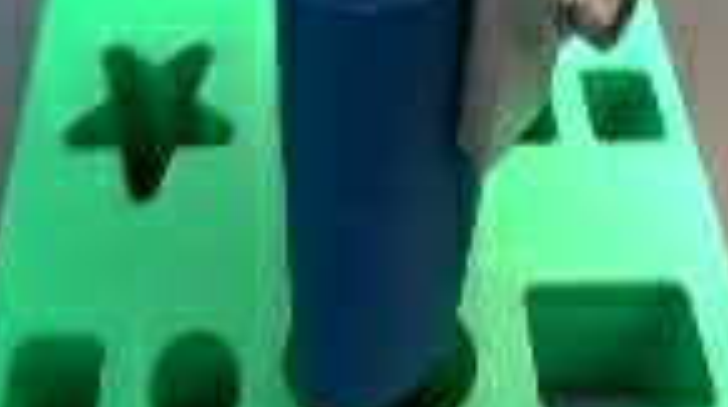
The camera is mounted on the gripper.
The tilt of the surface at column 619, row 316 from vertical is 3°.
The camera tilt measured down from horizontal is 53°.
